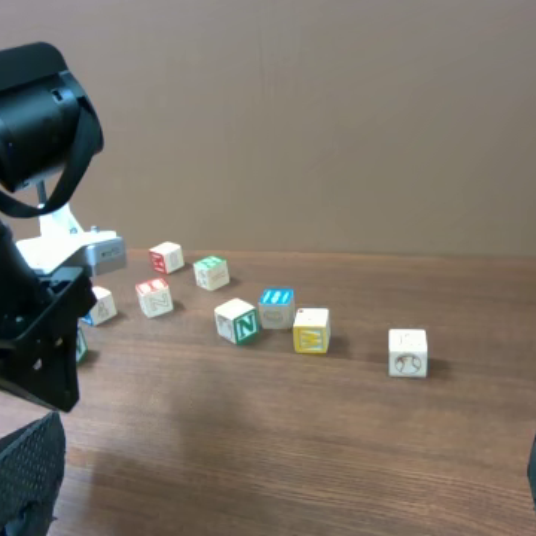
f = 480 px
Find the left/right offset of the pale cube @ (407,340) relative to the tips of the gripper. A rough figure will do.

right by 9 centimeters

How far must the jaws travel forward to reach the level of the pale cube @ (407,340)? A rough figure will do.

27 centimeters

